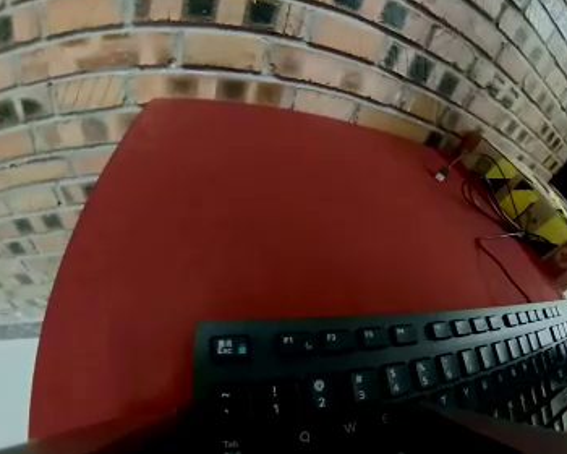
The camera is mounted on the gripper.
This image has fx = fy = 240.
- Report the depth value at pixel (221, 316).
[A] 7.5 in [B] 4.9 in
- [B]
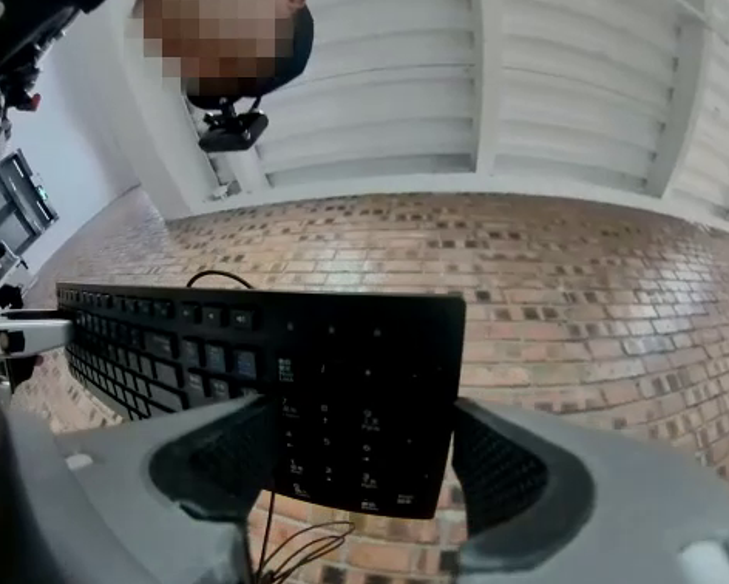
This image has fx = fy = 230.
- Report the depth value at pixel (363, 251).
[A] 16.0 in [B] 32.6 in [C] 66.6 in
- [B]
